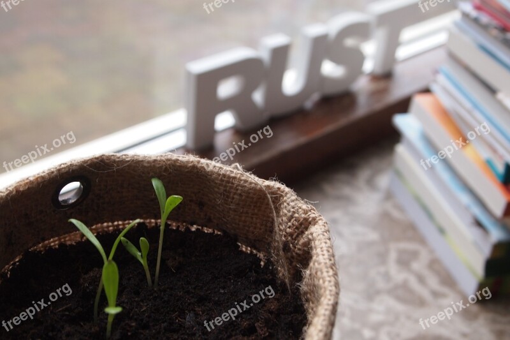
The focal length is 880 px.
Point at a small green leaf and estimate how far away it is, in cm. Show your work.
Pixel: (111, 282)
Opposite edges: (109, 259), (112, 307)
Size in the image = √((112 - 109)² + (307 - 259)²) = 48 px
Physical size ≈ 2.0 cm
Depth = focal length × physical size / size in the image = 880 × 2.0 / 48 = 36.7 cm
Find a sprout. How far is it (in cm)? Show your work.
Pixel: (165, 212)
Opposite edges: (156, 286), (162, 183)
Size in the image = √((162 - 156)² + (286 - 183)²) = 103 px
Physical size ≈ 4.8 cm
Depth = focal length × physical size / size in the image = 880 × 4.8 / 103 = 41.0 cm
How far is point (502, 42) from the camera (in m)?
0.584
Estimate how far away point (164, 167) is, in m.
0.433
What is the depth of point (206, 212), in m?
0.453
